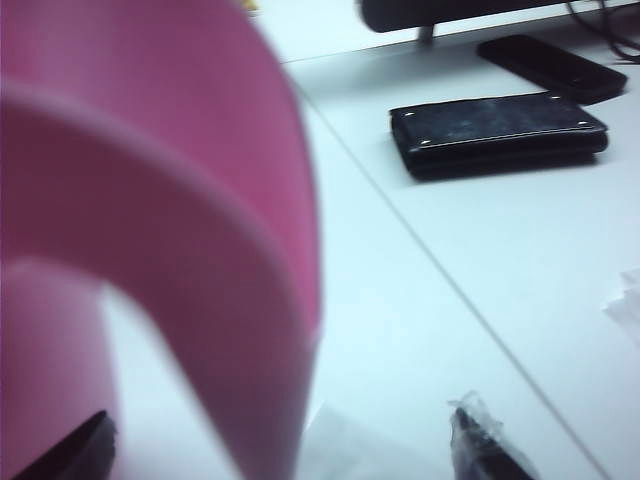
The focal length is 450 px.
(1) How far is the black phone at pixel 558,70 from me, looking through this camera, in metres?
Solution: 0.502 metres from the camera.
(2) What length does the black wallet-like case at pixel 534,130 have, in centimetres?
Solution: Looks like 17.2 centimetres.
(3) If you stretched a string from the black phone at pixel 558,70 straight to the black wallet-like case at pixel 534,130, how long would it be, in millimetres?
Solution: Estimated: 176 millimetres.
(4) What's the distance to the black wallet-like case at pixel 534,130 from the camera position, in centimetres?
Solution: 37.9 centimetres from the camera.
